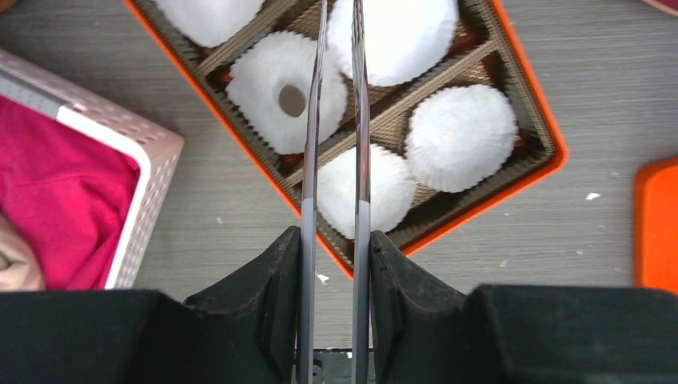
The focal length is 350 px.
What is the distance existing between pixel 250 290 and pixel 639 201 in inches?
15.61

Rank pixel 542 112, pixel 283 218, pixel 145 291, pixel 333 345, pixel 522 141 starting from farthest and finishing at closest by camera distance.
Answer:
pixel 333 345 > pixel 283 218 > pixel 522 141 > pixel 542 112 > pixel 145 291

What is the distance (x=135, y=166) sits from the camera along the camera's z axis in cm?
28.0

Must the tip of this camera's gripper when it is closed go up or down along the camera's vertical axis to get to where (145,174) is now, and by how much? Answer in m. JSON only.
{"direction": "up", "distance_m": 0.032}

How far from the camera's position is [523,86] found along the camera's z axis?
0.248m

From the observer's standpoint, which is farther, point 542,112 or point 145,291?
point 542,112

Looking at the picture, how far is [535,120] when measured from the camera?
262 mm

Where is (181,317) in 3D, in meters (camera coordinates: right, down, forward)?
(-0.019, 0.015, 0.042)

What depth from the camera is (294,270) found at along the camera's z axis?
0.122m

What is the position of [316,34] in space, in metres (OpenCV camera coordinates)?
(-0.018, -0.124, 0.269)

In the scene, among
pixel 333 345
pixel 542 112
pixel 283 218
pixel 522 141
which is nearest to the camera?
pixel 542 112

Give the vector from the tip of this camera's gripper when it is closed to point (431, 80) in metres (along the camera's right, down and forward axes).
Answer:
(0.070, -0.100, 0.100)

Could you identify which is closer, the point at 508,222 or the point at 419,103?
the point at 419,103

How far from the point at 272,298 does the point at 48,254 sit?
0.274 meters

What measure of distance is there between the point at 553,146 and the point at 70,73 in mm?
400

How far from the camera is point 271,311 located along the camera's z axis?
8.4 centimetres

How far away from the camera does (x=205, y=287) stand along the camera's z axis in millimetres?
374

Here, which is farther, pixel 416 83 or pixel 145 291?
pixel 416 83

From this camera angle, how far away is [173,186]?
330 millimetres

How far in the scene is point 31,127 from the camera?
0.251 meters

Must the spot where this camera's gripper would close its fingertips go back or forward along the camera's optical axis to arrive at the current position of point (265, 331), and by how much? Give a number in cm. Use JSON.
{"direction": "back", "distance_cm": 7.0}

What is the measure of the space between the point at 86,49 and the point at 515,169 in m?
0.370

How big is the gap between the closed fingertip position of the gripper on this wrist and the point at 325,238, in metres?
0.148

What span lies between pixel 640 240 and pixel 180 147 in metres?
0.454

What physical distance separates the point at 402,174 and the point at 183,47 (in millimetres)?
199

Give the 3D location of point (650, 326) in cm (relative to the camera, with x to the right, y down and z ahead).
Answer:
(2.9, 1.2, 3.2)

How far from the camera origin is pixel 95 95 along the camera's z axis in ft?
0.961
